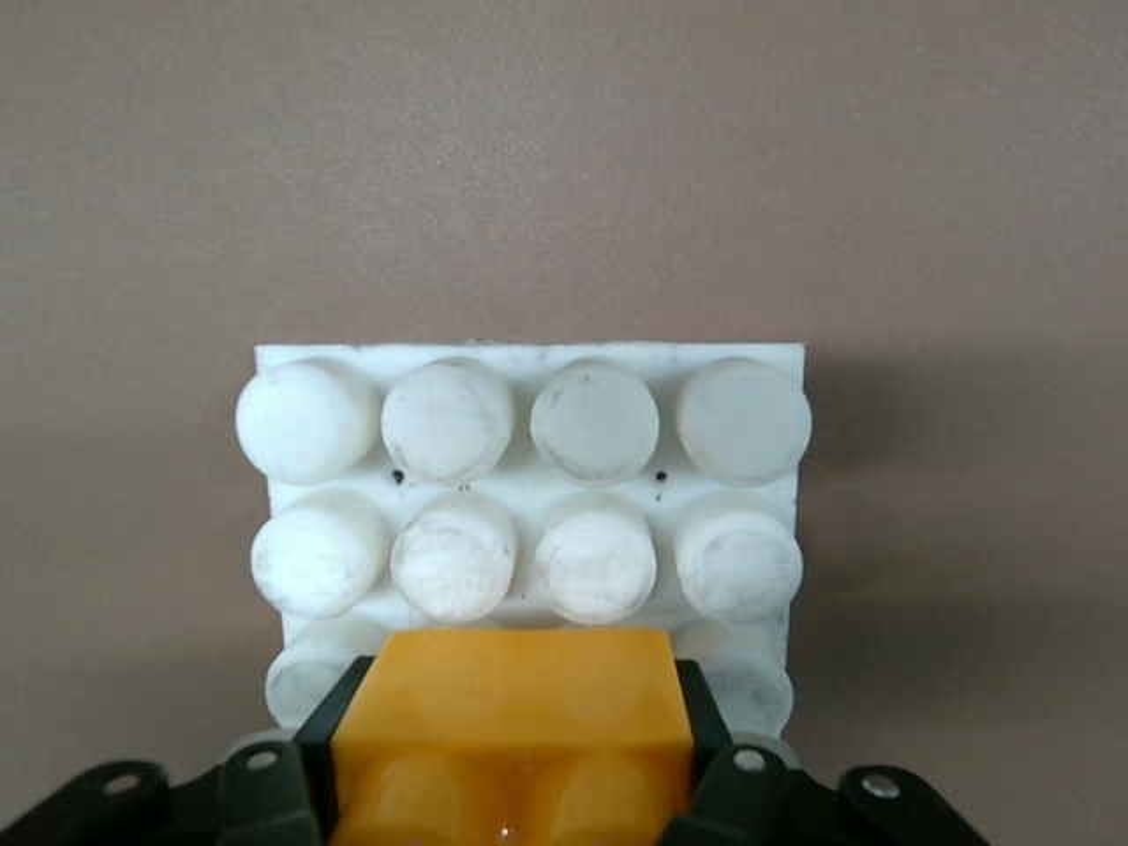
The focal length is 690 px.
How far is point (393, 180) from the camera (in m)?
0.154
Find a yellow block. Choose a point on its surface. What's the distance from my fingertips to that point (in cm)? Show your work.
Where the fingertips would meet: at (526, 689), depth ~ 16.4 cm
Yellow block: at (480, 739), depth ~ 10.7 cm
Ahead = object depth - fingertip depth = 10.7 - 16.4 = -5.7 cm
Right of the fingertips ~ -0.4 cm
Down from the fingertips ~ -1.4 cm
Distance = sqrt(ahead**2 + right**2 + down**2) = sqrt((-5.7)**2 + (-0.4)**2 + (-1.4)**2) = 5.9 cm
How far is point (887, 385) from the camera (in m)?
0.159
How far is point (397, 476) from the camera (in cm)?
14.6
